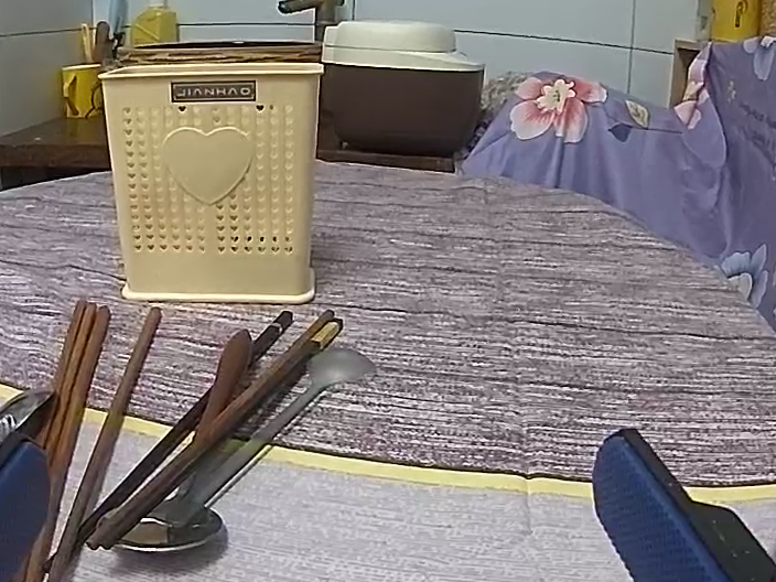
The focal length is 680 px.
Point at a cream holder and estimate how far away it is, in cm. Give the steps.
Location: (215, 184)
Opposite edges: (212, 61), (212, 300)
Size in the image = 300 - 61 = 239 px
Physical size: about 16.0 cm
Distance from the camera = focal length * physical size / size in the image = 680 * 16.0 / 239 = 45.5 cm
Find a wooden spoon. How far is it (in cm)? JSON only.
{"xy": [228, 377], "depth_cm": 33.2}
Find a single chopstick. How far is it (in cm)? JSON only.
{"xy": [111, 432], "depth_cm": 29.8}
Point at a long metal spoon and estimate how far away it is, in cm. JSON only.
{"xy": [259, 443], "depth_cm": 30.3}
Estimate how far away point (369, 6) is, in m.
1.347
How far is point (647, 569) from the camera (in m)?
0.086
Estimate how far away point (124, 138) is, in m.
0.419
